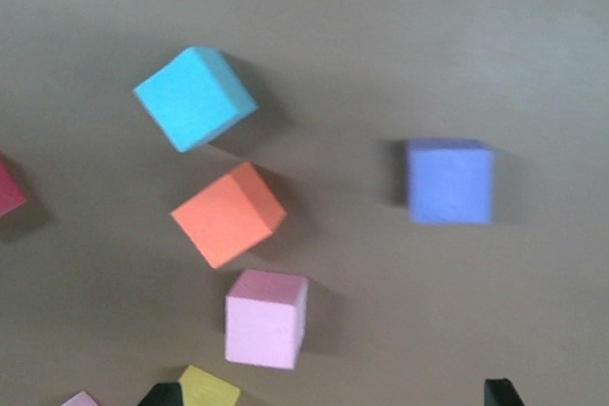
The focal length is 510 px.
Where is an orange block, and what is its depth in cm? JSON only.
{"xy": [235, 212], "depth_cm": 41.2}
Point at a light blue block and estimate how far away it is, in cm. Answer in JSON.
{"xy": [194, 98], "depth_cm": 39.4}
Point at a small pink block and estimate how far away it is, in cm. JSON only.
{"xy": [267, 303], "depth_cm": 43.2}
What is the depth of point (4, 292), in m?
0.515
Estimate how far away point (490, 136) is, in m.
0.444
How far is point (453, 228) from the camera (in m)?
0.467
